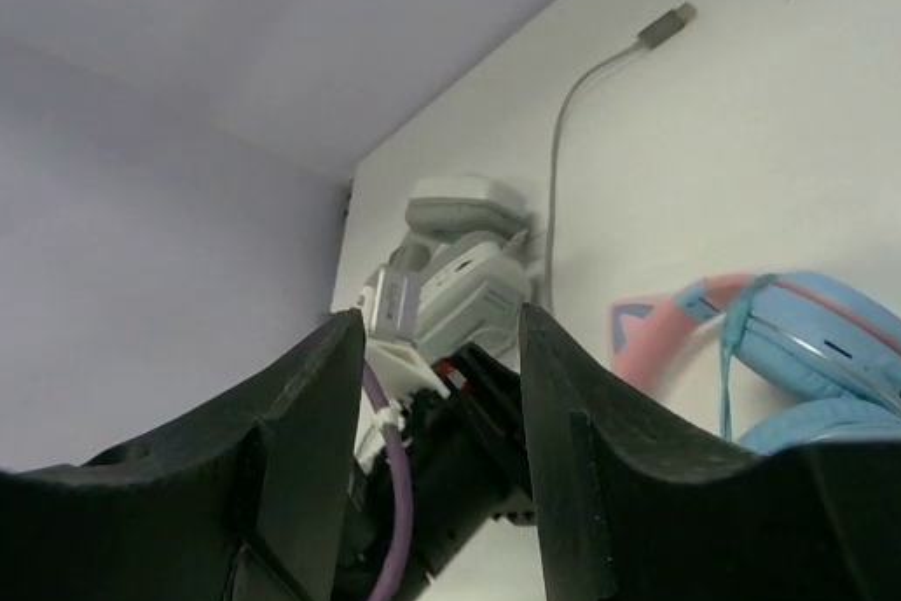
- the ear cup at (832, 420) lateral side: right
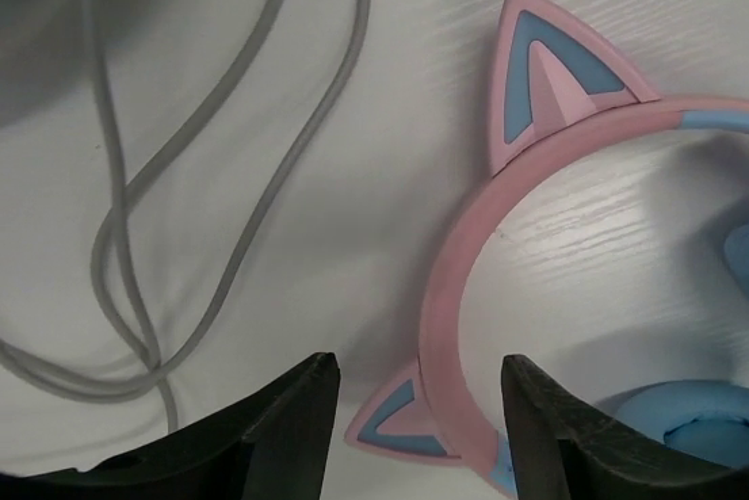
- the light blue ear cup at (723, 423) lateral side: right
